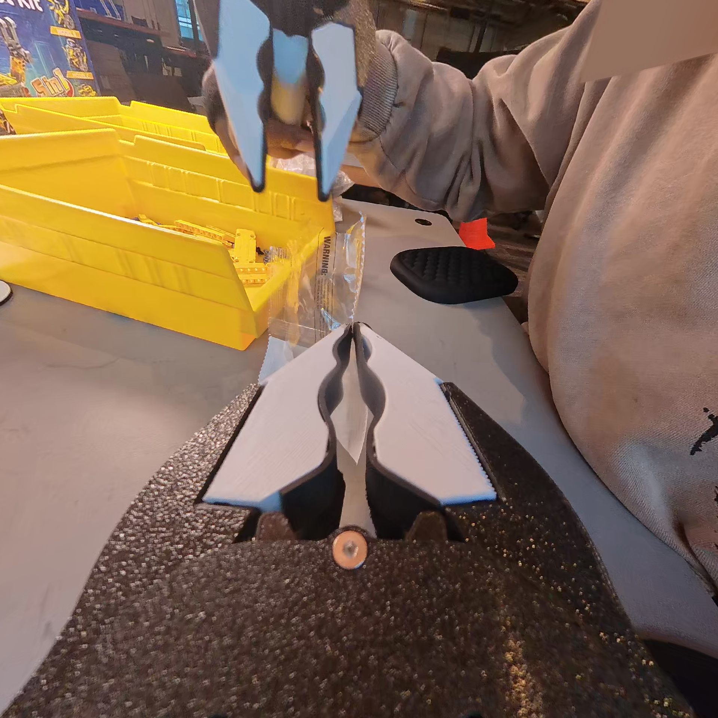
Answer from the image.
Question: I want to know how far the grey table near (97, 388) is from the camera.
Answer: 21.7 cm

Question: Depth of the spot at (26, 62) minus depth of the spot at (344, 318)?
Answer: 26.5 cm

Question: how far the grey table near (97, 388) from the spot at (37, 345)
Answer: 7.5 cm

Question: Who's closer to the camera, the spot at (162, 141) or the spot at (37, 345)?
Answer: the spot at (37, 345)

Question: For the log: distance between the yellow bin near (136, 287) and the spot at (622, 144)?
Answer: 38.6 cm

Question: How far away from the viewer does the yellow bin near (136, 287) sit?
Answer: 24.0 cm

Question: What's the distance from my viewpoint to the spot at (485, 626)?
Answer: 4.4 cm

